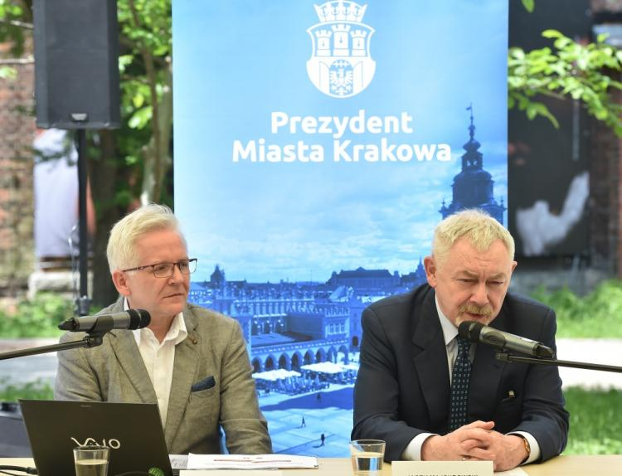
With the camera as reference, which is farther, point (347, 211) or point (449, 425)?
point (347, 211)

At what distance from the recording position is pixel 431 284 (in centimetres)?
598

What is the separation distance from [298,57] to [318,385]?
1480 millimetres

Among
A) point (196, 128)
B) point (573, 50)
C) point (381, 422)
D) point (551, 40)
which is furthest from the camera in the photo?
point (551, 40)

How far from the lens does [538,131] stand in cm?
2159

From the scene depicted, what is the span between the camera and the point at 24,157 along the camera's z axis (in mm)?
21683

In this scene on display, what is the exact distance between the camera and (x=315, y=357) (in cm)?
821

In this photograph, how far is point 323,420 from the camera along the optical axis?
26.8 ft

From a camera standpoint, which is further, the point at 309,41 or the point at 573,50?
the point at 573,50

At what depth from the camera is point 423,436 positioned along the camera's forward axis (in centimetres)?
531

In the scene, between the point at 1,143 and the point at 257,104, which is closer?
the point at 257,104

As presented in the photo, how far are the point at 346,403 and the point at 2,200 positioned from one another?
46.3ft

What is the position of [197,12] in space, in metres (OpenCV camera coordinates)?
(-0.51, -1.02, 8.20)

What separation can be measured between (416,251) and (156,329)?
89.9 inches

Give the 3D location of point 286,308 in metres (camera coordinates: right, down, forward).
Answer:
(-0.11, 0.32, 8.22)

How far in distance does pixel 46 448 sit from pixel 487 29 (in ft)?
13.7

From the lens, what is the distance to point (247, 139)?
8.19m

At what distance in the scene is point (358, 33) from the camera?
8222 mm

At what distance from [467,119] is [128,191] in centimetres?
1220

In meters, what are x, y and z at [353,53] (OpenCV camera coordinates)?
(0.19, -0.83, 8.22)

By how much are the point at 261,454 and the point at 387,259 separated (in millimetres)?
2901

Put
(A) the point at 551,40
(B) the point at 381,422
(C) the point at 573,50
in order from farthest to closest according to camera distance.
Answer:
(A) the point at 551,40 > (C) the point at 573,50 > (B) the point at 381,422

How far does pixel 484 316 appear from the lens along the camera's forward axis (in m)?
5.70
